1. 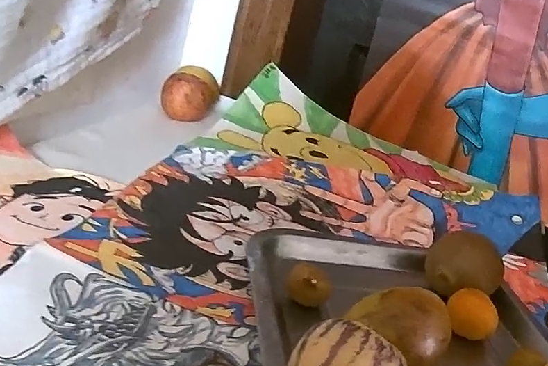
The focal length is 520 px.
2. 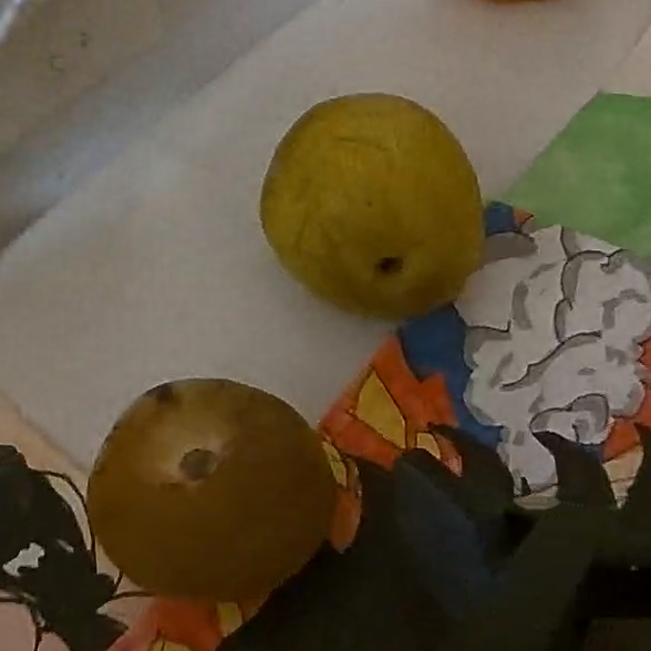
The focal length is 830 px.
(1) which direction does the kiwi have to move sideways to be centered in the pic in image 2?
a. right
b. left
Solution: a
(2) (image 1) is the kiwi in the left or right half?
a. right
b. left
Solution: a
